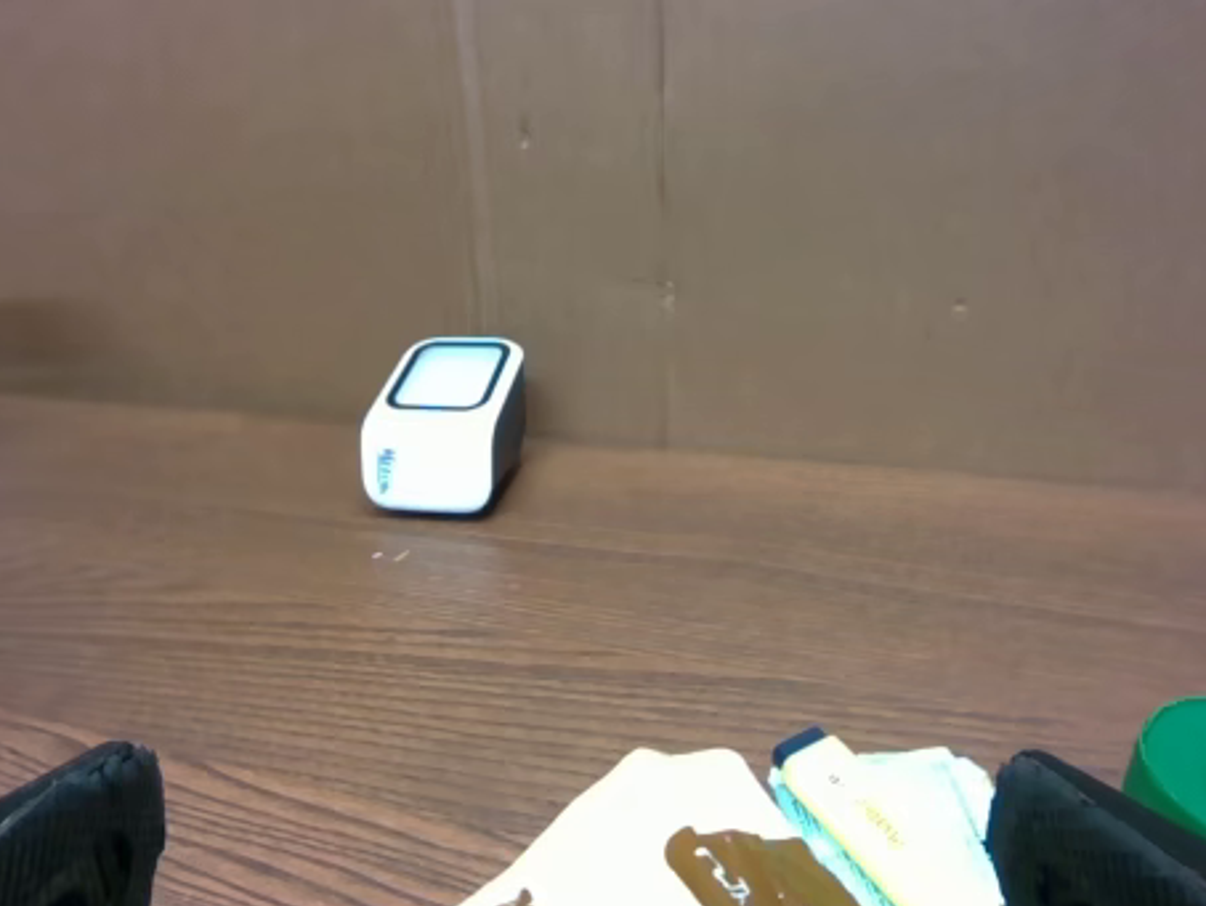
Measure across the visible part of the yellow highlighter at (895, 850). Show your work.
Physical size ~ 2.5 cm
Edge pixels: (869, 875), (926, 823)
Size in pixels = sqrt((926 - 869)**2 + (875 - 823)**2) = 77 px
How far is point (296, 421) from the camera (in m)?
0.76
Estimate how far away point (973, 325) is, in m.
0.55
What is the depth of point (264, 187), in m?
0.69
